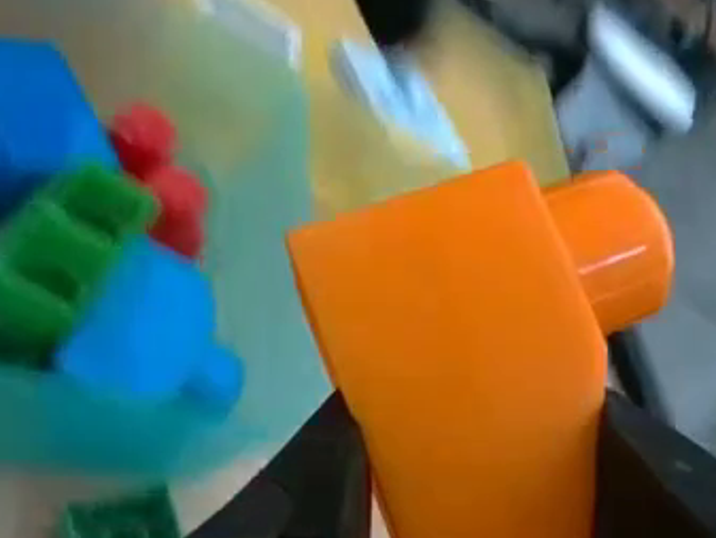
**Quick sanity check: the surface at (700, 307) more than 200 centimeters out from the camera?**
yes

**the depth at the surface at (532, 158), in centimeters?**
46.5 centimeters

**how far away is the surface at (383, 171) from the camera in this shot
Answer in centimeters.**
36.6 centimeters

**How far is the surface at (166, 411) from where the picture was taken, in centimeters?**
18.9 centimeters

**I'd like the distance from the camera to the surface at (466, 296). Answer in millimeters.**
91 millimeters

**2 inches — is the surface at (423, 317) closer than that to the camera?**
no

